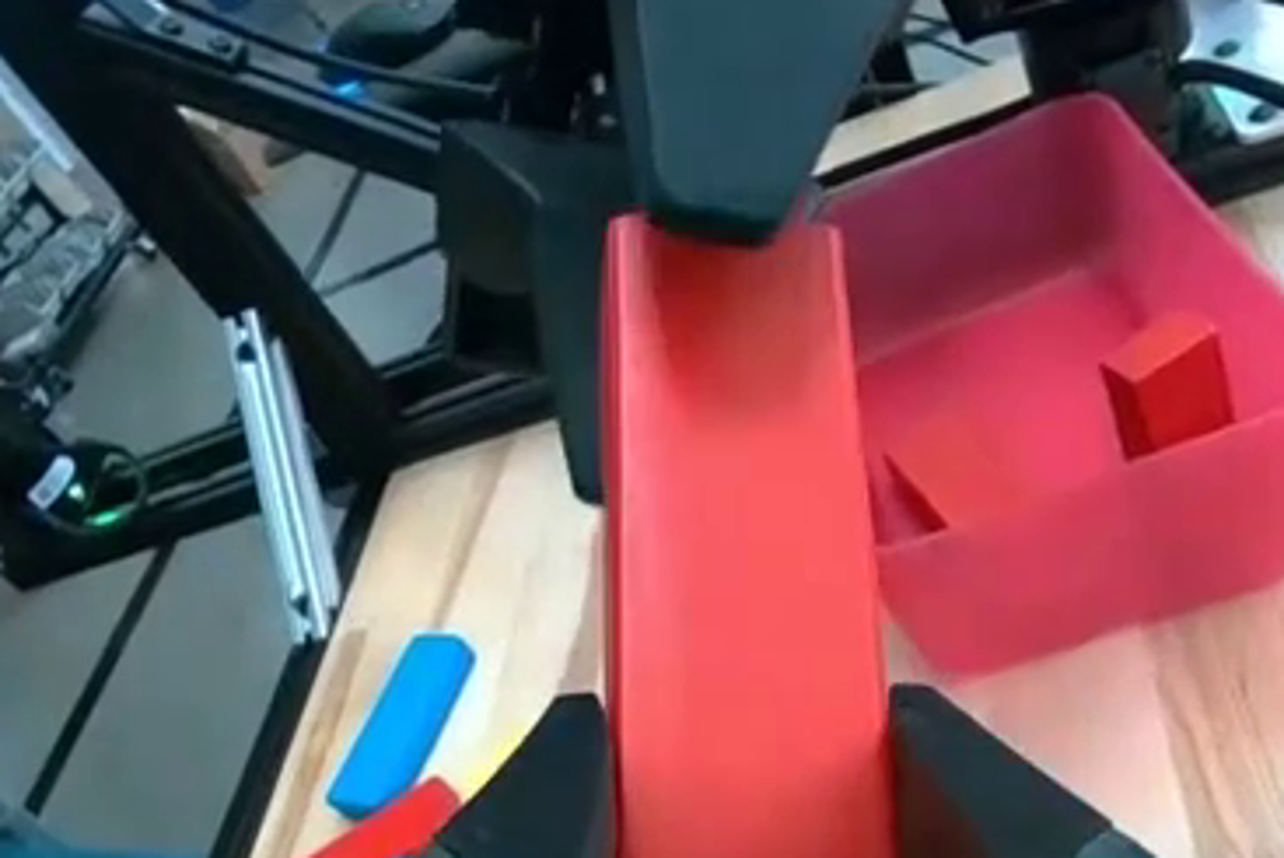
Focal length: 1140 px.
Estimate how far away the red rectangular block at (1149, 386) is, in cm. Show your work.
True span ≈ 3.0 cm
Edge pixels: (1109, 398), (1224, 367)
Span in pixels = √((1224 - 1109)² + (398 - 367)²) = 119 px
Distance = focal length · true span / span in pixels = 1140 · 3.0 / 119 = 28.7 cm
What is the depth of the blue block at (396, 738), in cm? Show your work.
True span ≈ 7.7 cm
Edge pixels: (357, 818), (448, 636)
Span in pixels = √((448 - 357)² + (818 - 636)²) = 203 px
Distance = focal length · true span / span in pixels = 1140 · 7.7 / 203 = 43.2 cm
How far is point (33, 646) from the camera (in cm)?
262.0
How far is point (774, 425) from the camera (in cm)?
10.9
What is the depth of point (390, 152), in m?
0.45
